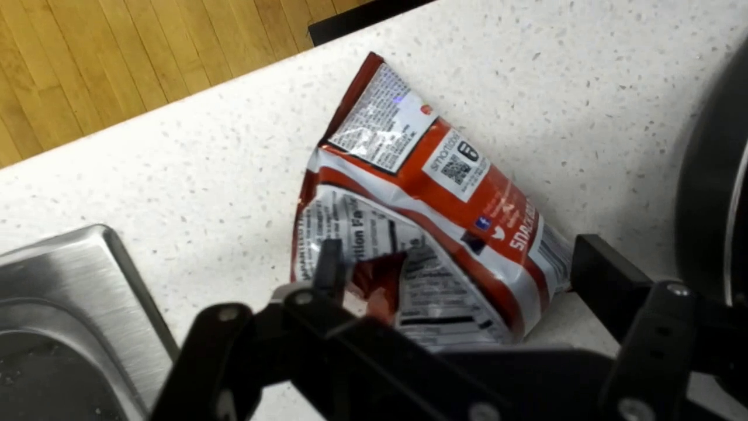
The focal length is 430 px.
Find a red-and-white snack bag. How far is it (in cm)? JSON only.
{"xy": [453, 246], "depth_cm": 16.4}
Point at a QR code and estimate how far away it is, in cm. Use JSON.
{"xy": [456, 168], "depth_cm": 18.0}
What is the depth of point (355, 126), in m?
0.187
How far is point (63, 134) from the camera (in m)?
1.114
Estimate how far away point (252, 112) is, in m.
0.212
